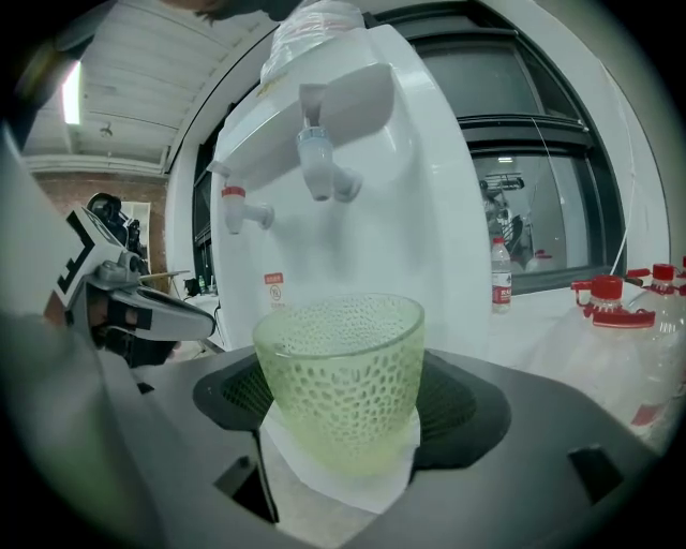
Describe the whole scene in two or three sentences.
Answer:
A gripper holds a translucent green textured cup in front of a white water dispenser with two taps, one marked red and one marked blue. Clear plastic bottles with red caps stand on the right near a dark-framed window. On the left are white robotic-looking equipment and a room with a brick wall and a bright ceiling light.
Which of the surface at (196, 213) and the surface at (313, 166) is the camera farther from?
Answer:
The surface at (196, 213).
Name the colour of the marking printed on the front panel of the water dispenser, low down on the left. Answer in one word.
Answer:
Red
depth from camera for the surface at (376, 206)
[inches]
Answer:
5.1 inches.
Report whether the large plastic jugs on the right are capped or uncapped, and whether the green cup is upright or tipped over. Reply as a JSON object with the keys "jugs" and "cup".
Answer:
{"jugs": "capped", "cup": "upright"}
